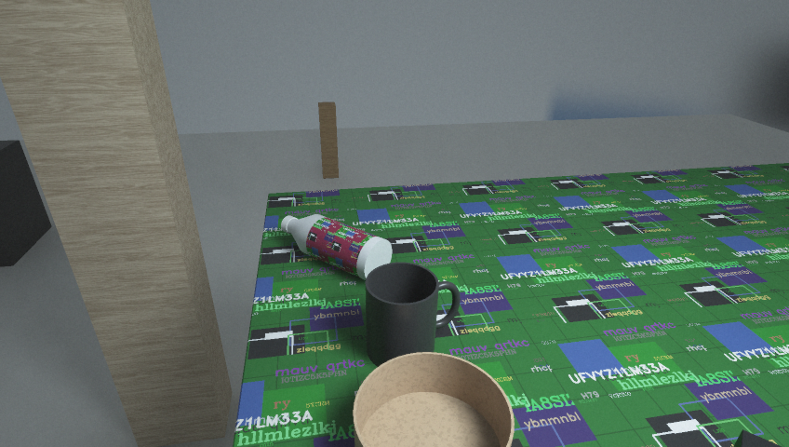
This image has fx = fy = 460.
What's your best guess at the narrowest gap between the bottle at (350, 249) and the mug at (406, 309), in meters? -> 0.09 m
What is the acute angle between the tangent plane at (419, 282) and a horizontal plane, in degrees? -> 90°
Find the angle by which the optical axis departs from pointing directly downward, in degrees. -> 62°
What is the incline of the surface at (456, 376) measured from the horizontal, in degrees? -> 89°
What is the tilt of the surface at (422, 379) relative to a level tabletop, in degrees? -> 89°
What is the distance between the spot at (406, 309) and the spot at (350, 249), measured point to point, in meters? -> 0.21 m
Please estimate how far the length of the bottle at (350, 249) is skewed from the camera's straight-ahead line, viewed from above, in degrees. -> 55°
